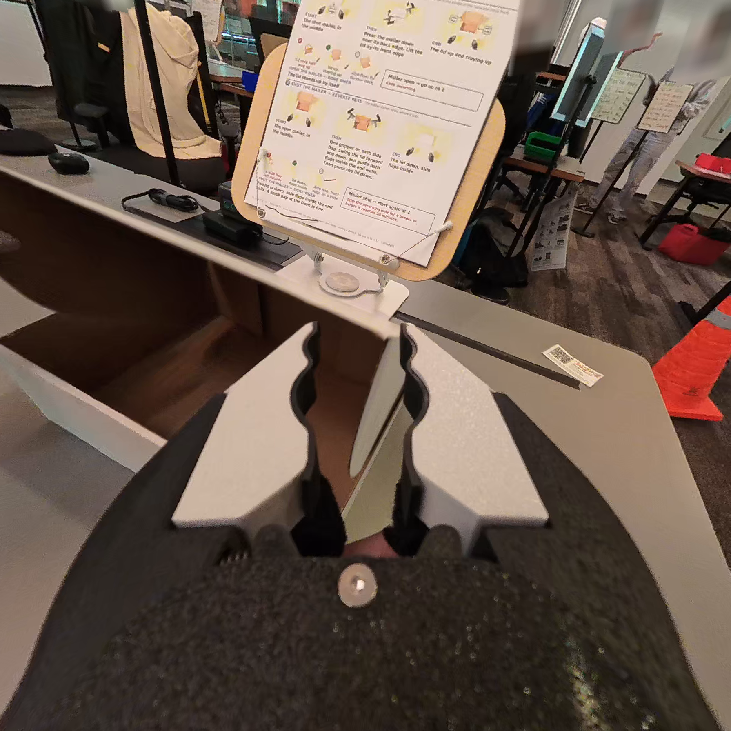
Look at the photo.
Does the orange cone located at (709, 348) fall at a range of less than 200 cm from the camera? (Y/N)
Y
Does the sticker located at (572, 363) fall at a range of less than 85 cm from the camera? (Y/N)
Y
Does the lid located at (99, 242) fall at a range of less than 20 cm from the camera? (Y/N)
N
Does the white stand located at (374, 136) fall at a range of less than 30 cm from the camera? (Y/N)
N
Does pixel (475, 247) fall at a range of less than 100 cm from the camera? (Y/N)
N
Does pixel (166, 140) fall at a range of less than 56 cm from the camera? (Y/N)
N
